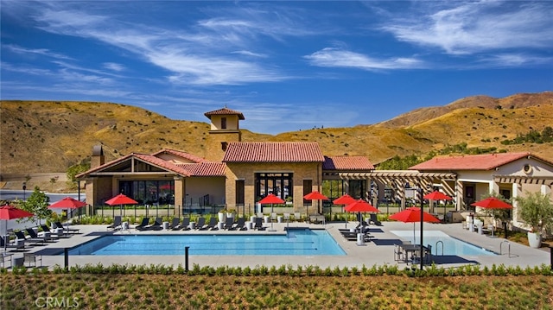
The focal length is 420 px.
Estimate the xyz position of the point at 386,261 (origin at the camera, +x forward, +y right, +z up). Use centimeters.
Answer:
(1795, 471, -455)

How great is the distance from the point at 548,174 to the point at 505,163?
2.99 metres

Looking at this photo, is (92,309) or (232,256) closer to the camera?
(92,309)

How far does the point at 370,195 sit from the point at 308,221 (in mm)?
8680

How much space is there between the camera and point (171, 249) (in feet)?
70.0

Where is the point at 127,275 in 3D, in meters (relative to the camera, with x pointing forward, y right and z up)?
(16.11, -5.72, -4.64)

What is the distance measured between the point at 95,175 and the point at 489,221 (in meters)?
27.9

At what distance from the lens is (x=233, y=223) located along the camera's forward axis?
2695 cm

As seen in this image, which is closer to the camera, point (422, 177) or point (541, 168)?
point (541, 168)

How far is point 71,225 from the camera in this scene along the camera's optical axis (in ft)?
92.7

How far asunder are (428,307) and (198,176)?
916 inches

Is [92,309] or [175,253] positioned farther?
[175,253]

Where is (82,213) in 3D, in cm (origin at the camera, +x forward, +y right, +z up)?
(3030, -1400, -424)

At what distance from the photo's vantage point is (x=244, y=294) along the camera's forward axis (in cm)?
1462

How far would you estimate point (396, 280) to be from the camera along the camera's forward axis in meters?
15.6

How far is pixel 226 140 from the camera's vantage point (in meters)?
39.9

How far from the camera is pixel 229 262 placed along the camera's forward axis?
701 inches

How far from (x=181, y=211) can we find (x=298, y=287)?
17334 mm

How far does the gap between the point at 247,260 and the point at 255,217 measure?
9963mm

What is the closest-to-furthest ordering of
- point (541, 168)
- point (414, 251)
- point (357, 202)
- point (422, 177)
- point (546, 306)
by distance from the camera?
point (546, 306) < point (414, 251) < point (357, 202) < point (541, 168) < point (422, 177)

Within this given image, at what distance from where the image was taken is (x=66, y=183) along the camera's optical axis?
60594 mm

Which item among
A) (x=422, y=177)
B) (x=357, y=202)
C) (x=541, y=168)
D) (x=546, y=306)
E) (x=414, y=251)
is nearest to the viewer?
(x=546, y=306)

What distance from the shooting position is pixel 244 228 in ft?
85.5
